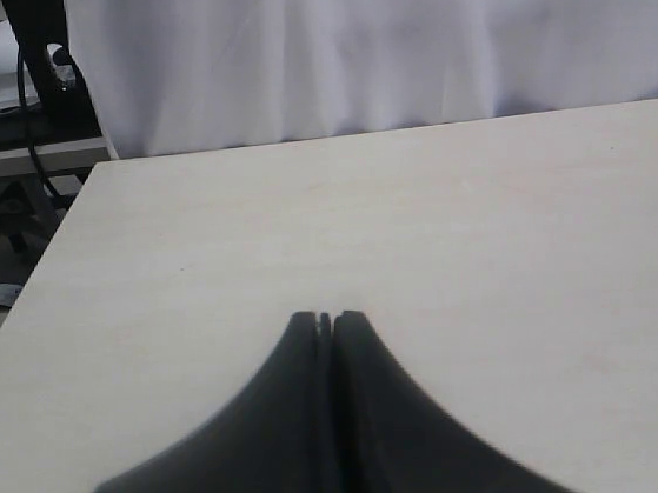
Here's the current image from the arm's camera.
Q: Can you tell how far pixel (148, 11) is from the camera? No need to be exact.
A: Roughly 61 cm from the viewpoint.
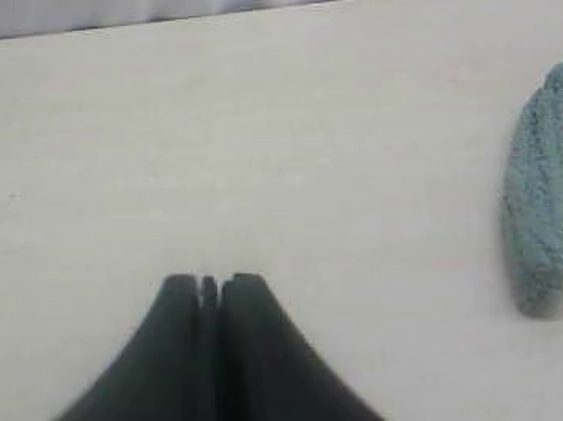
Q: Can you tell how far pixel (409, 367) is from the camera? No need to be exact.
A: Roughly 36 cm from the viewpoint.
